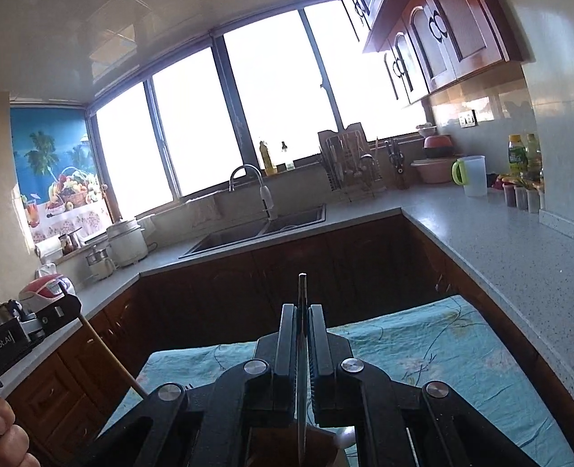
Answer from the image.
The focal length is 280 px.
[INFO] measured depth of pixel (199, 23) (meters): 1.5
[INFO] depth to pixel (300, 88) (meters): 1.7
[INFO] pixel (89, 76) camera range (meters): 1.5
